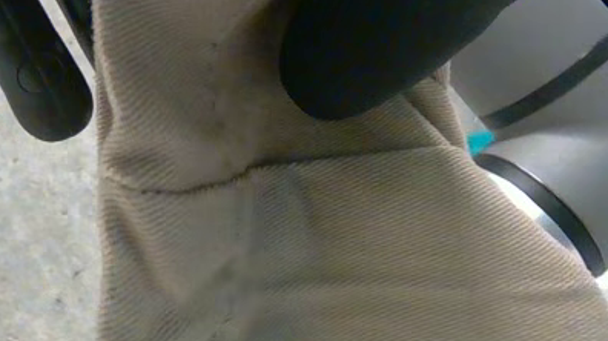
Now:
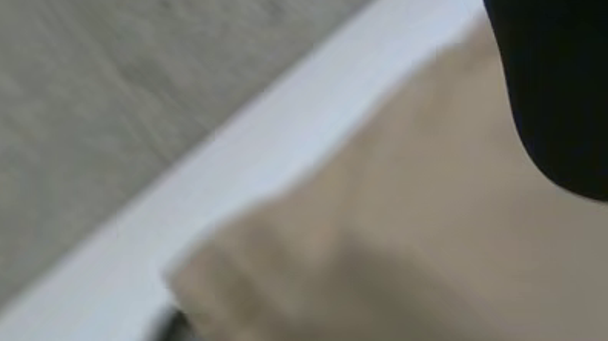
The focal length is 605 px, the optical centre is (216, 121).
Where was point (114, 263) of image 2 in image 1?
out of view
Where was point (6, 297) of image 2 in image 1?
out of view
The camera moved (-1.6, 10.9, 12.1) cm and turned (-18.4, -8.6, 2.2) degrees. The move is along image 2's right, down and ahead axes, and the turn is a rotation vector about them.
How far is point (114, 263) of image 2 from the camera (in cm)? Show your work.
Match in image 1: out of view, so can't triangulate
Depth ≈ 53.2 cm
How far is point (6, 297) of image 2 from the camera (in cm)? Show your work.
Match in image 1: out of view, so can't triangulate
Depth ≈ 61.0 cm
